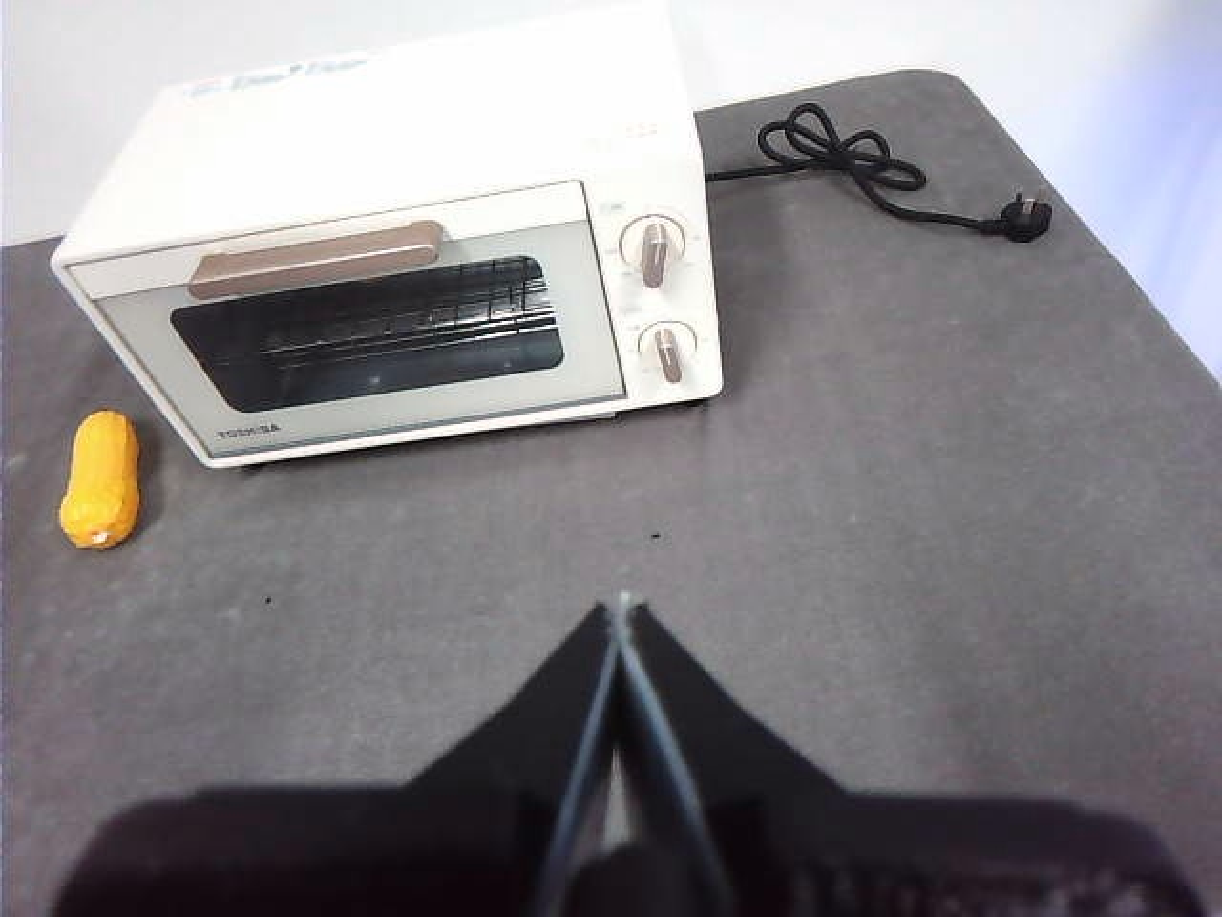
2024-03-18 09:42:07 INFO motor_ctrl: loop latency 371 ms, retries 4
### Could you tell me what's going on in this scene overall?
A white Toshiba toaster oven sits on a dark grey surface, with its black power cord loosely bundled to the right. A yellow, elongated object lies to its left. The dark tips of a gripper reach in from the bottom of the view.

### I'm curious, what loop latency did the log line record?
371 ms

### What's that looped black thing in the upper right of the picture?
A power cord with a plug

### I'd like to know the width of the oven located at x=382, y=94. I need it in millimetres. Reply in plain English.
I'd estimate 357 mm.

### What distance is the oven located at x=382, y=94 from the camera at? I need it in millimetres. Reply in plain English.
Estimated at 539 mm.

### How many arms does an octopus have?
Eight

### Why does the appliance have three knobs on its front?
It only has two knobs.

